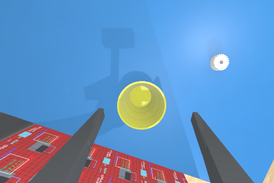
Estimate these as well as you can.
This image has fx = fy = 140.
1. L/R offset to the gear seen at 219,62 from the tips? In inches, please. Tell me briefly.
Maybe 6.3 in right.
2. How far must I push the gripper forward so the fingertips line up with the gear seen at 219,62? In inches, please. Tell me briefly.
7.9 in more.
